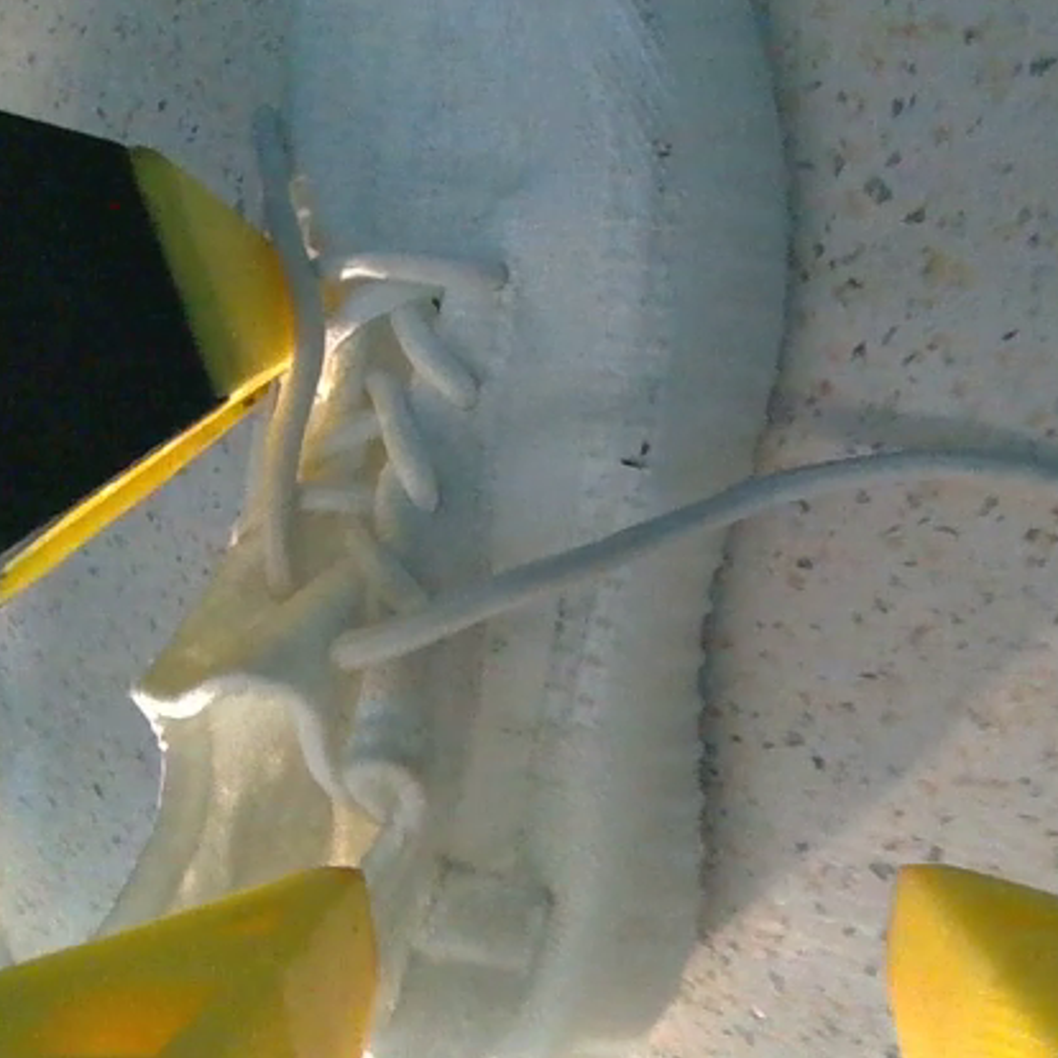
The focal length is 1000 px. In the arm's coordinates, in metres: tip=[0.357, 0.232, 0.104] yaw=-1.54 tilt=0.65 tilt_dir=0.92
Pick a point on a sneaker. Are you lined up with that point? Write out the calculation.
Sneaker: pixel (540, 256)
Where the gripper would land, going straight down: (892, 717)
Offset right in the picture ≈ -0.047 m
Offset up in the picture ≈ 0.075 m
Picture right, in the arm's axes = (cos(yaw), sin(yaw)) = (cos(-1.54), sin(-1.54)) = (0.031, -1.000)
Picture up, in the arm's axes = (-sin(yaw), cos(yaw)) = (1.000, 0.031)
Move = offset right * picture right + offset up * picture up = -0.047 * (0.031, -1.000) + 0.075 * (1.000, 0.031) = (0.074, 0.049) m
Goal = tip + move = (0.357, 0.232) + (0.074, 0.049) = (0.431, 0.281) m
Distance to move = sqrt(0.074^2 + 0.049^2) = 0.089 m
Lined up (within 0.02 m)? 0.089 >= 0.02, so no
